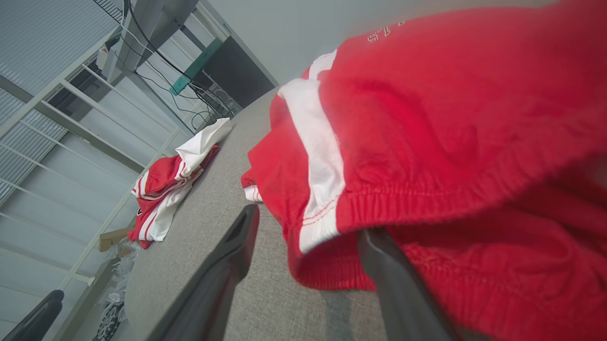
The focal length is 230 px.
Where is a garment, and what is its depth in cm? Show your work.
Position in the image: (163, 186)
Endpoints: (154, 163), (191, 186)
Apparent size = sqrt((191 - 154)**2 + (186 - 163)**2) = 44 px
Actual size ~ 6.9 cm
Depth = focal length * actual size / apparent size = 230 * 6.9 / 44 = 36.1 cm
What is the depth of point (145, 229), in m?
0.376
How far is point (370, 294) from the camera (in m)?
0.107
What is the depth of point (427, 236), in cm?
8.6
